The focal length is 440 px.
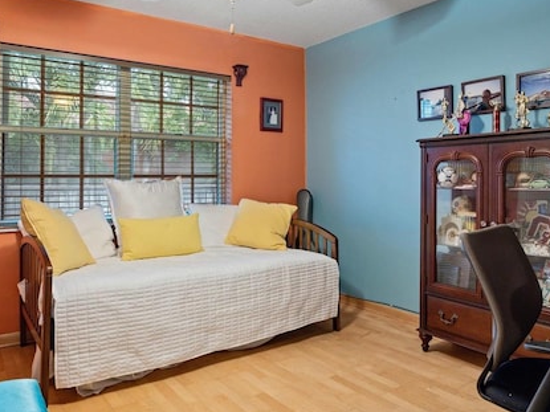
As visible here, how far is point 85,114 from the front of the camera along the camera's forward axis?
3235 mm

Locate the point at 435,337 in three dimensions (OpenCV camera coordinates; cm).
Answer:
(106, 87, 306)

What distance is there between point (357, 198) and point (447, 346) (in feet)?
4.64

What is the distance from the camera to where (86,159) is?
129 inches

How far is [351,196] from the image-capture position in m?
4.04

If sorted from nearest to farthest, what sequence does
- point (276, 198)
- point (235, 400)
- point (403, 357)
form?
point (235, 400) < point (403, 357) < point (276, 198)

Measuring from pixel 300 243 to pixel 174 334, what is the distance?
5.07ft

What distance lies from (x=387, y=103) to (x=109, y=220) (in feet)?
7.92

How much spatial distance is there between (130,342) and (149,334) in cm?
11

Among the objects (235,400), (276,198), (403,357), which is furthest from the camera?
(276,198)

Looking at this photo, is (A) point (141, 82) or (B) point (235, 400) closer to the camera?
(B) point (235, 400)

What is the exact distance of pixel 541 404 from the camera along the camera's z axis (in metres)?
1.39

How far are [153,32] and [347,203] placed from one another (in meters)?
2.22

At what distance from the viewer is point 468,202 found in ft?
9.39

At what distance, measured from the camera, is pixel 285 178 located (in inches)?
170

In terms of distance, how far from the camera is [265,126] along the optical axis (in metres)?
4.15

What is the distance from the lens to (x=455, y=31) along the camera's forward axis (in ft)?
10.6

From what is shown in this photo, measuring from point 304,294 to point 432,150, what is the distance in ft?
4.28

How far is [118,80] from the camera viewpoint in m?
3.37

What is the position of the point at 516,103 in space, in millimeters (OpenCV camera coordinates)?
(1511, -645, 2860)

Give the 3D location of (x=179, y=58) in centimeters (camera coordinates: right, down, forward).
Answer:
(-80, -123, 361)

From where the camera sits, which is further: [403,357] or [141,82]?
[141,82]

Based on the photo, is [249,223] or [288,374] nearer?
[288,374]
